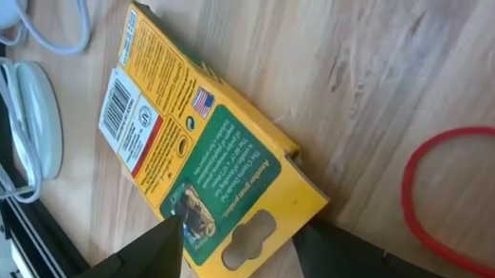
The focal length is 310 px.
1. What's the distance from the claw tips to the box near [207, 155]?
A. 3.0 cm
B. 1.5 cm
A.
